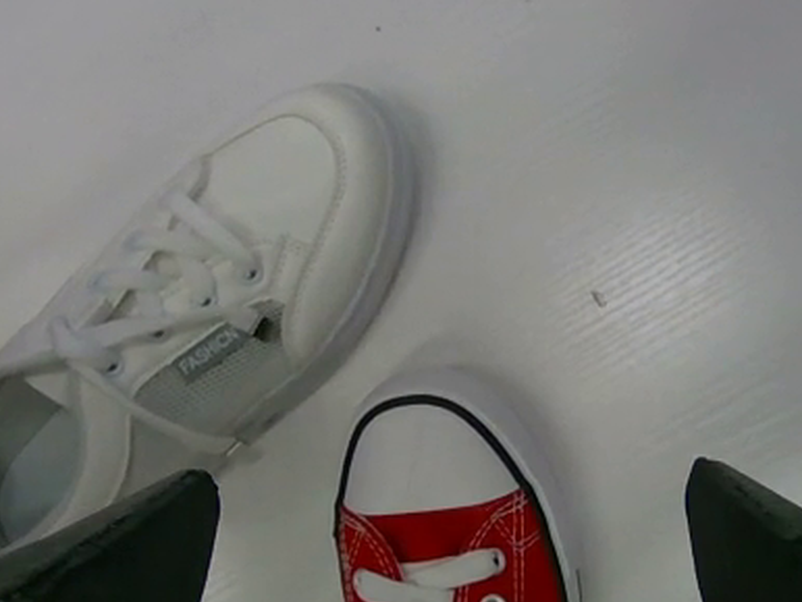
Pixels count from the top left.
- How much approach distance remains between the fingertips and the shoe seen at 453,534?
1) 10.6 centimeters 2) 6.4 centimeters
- 2) 6.4 centimeters
